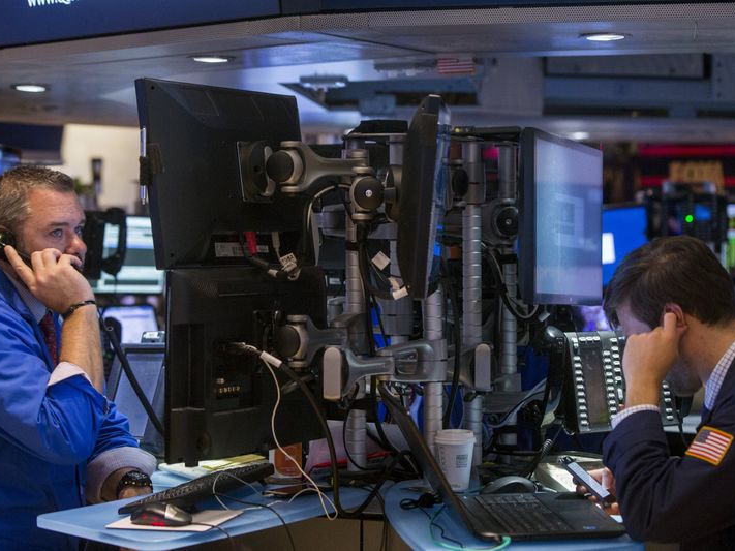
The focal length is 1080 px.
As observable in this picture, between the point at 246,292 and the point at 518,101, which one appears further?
the point at 518,101

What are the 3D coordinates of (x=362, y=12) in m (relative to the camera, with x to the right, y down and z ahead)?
(-0.02, -0.79, 3.22)

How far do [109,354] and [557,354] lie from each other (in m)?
1.87

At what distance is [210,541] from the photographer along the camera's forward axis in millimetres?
2141

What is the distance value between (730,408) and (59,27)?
274cm

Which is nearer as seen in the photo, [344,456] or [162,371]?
[344,456]

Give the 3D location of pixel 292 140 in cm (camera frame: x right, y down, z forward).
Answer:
(-18, -33, 259)

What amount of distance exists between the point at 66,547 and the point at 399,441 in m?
0.88

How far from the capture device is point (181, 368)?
90.0 inches

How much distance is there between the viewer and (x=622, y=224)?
660cm

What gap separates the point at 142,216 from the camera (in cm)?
570

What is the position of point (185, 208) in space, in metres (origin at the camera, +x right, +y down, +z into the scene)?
(-0.39, -0.14, 2.31)

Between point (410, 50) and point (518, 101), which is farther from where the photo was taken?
point (518, 101)

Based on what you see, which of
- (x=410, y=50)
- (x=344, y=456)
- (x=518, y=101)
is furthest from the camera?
(x=518, y=101)

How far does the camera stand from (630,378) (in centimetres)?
226

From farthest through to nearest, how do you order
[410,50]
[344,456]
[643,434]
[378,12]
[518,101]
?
[518,101] → [410,50] → [378,12] → [344,456] → [643,434]

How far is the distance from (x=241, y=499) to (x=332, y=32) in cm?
157

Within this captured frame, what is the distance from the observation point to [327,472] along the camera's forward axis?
2.67 metres

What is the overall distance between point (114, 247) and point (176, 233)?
3.02 metres

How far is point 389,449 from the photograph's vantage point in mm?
2756

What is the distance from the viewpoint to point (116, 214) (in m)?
4.88

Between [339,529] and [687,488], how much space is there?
0.82 metres

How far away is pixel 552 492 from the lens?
2.49 m
